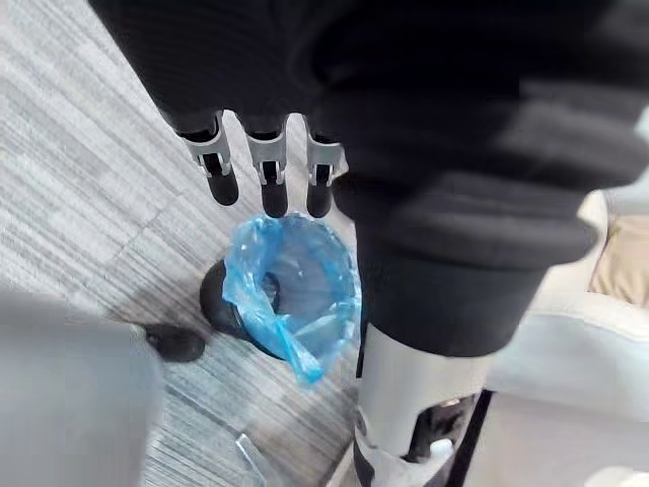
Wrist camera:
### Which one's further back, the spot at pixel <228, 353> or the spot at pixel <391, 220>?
The farther one is the spot at pixel <228, 353>.

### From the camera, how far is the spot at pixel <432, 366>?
Maybe 60 millimeters.

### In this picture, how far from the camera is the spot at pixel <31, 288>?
471 millimeters from the camera.

